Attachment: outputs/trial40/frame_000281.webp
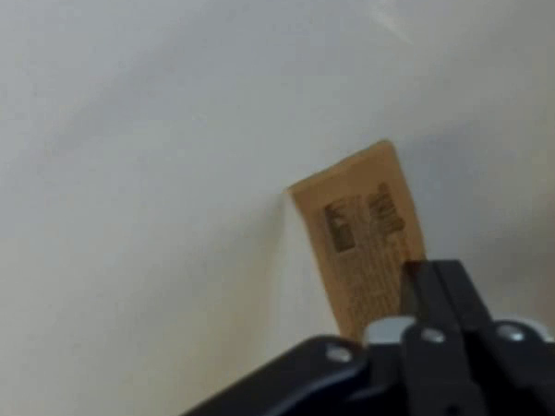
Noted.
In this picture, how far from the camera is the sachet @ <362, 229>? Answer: Approx. 18.4 cm
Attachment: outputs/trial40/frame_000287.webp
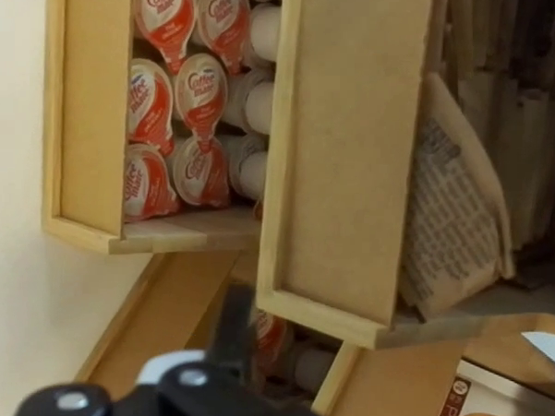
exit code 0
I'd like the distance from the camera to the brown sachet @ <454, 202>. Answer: Approx. 20.3 cm
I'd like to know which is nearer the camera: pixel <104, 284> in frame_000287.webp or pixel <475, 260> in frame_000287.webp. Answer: Pixel <475, 260> in frame_000287.webp
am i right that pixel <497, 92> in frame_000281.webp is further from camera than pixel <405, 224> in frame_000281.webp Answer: Yes
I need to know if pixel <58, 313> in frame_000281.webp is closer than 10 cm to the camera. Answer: No
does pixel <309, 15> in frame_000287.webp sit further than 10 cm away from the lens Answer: Yes
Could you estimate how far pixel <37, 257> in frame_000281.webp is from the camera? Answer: Approx. 21.0 cm
